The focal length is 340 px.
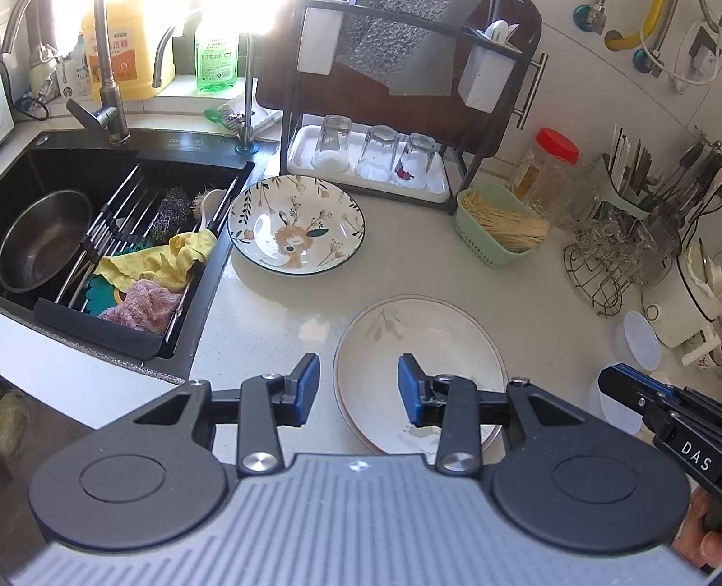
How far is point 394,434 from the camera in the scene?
1.055 ft

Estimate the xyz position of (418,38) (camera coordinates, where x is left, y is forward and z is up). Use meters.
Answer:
(-0.068, 0.324, 0.294)

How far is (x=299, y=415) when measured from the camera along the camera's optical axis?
9.7 cm

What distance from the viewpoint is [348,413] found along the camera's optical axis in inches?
11.90

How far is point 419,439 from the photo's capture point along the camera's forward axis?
0.324m

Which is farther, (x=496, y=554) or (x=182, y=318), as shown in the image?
(x=182, y=318)

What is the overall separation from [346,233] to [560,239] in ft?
1.434

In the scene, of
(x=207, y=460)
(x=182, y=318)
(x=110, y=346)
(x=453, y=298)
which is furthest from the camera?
(x=453, y=298)

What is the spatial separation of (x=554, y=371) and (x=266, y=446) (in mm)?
467

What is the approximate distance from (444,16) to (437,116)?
0.203 m

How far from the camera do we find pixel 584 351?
0.446m

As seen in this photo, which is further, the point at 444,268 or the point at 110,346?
the point at 444,268

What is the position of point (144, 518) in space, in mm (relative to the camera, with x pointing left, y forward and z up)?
(36, 37, -39)

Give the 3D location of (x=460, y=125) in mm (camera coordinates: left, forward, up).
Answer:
(-163, 498, 258)

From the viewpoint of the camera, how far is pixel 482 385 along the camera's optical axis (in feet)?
1.193

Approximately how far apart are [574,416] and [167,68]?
0.836 m

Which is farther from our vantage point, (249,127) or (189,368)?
(249,127)

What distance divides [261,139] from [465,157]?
40.1 centimetres

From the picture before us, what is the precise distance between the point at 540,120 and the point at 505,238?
0.908ft

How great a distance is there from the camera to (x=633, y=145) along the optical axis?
0.509 metres

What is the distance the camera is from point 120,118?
467 mm

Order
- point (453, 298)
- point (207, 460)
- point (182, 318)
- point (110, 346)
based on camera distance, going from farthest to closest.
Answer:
point (453, 298)
point (182, 318)
point (110, 346)
point (207, 460)

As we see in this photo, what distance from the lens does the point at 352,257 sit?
451 millimetres
